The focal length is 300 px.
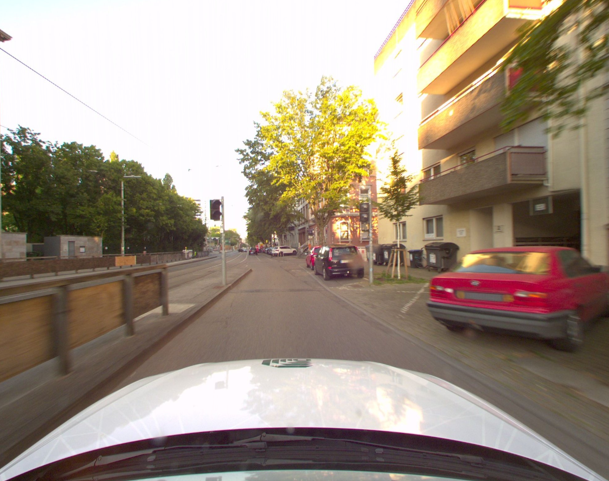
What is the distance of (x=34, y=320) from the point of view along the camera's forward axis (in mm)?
2821

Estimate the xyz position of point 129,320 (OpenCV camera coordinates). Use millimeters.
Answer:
(-2763, 1239, 4507)

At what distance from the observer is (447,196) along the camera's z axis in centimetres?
1342

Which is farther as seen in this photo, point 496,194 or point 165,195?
point 165,195

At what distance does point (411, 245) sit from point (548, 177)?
896cm

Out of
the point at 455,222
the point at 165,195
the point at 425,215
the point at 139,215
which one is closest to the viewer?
the point at 455,222

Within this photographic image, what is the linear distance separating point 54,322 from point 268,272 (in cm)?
1479

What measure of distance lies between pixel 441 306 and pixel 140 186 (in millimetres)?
47904

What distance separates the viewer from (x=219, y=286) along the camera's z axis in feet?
34.2

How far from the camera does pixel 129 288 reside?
455 centimetres

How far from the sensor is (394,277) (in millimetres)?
12424

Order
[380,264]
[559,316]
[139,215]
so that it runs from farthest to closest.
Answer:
[139,215] > [380,264] > [559,316]

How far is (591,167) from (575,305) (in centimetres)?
739

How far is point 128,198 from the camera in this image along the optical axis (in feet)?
136

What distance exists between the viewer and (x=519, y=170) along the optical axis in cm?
1060

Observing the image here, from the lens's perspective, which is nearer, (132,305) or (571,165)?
(132,305)

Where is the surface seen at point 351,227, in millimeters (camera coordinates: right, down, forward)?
(5325, -1501, 35589)

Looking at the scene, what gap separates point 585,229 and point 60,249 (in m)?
40.7

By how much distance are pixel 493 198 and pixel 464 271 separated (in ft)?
32.9

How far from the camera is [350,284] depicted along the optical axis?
38.1 ft

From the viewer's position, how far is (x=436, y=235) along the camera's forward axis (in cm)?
1696

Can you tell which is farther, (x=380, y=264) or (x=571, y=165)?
(x=380, y=264)

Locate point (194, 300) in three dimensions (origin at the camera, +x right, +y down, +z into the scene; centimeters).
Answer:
(-292, 155, 766)
